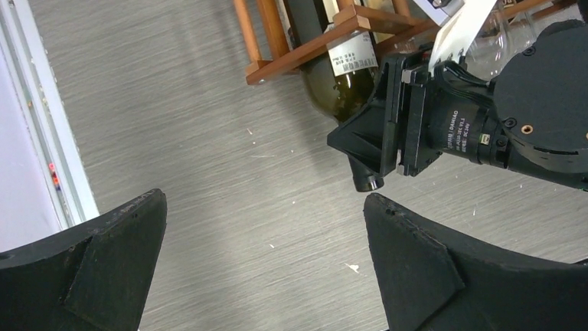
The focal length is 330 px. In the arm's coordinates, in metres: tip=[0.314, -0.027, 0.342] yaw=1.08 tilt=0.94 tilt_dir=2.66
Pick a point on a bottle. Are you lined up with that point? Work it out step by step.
Bottle: at (338, 74)
Spot straight below the gripper: (270, 183)
Gap right in the picture: about 0.063 m
Gap up in the picture: about 0.101 m
Picture right, in the arm's axes = (cos(yaw), sin(yaw)) = (cos(1.08), sin(1.08)) = (0.471, 0.882)
Picture up, in the arm's axes = (-sin(yaw), cos(yaw)) = (-0.882, 0.471)
Move = gap right * picture right + gap up * picture up = 0.063 * (0.471, 0.882) + 0.101 * (-0.882, 0.471) = (-0.059, 0.103) m
Target = tip + move = (0.314, -0.027) + (-0.059, 0.103) = (0.255, 0.076) m
Distance to move = sqrt((-0.059)^2 + 0.103^2) = 0.119 m
Lined up (within 0.02 m)? 0.119 >= 0.02, so no
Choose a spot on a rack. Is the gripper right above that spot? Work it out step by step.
Rack: at (356, 18)
Spot straight below the gripper: (270, 183)
Gap right in the picture: about 0.065 m
Gap up in the picture: about 0.126 m
Picture right, in the arm's axes = (cos(yaw), sin(yaw)) = (cos(1.08), sin(1.08)) = (0.471, 0.882)
Picture up, in the arm's axes = (-sin(yaw), cos(yaw)) = (-0.882, 0.471)
Move = gap right * picture right + gap up * picture up = 0.065 * (0.471, 0.882) + 0.126 * (-0.882, 0.471) = (-0.081, 0.117) m
Target = tip + move = (0.314, -0.027) + (-0.081, 0.117) = (0.233, 0.090) m
Distance to move = sqrt((-0.081)^2 + 0.117^2) = 0.142 m
Lined up (within 0.02 m)? 0.142 >= 0.02, so no
